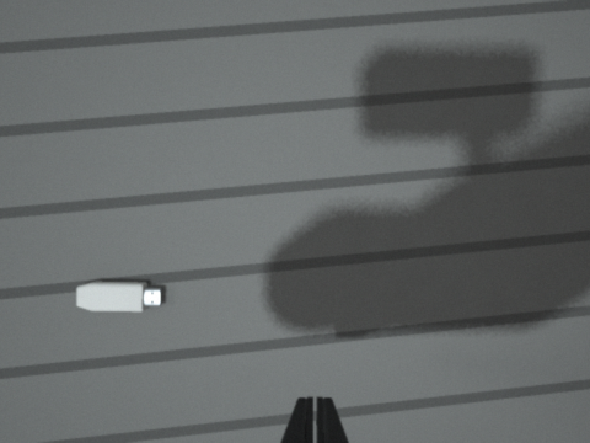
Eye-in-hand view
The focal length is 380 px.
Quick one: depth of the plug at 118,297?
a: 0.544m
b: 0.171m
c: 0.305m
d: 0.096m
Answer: b
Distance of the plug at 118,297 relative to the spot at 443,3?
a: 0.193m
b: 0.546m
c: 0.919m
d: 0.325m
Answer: a
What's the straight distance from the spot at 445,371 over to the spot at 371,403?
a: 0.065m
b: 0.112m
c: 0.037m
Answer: c
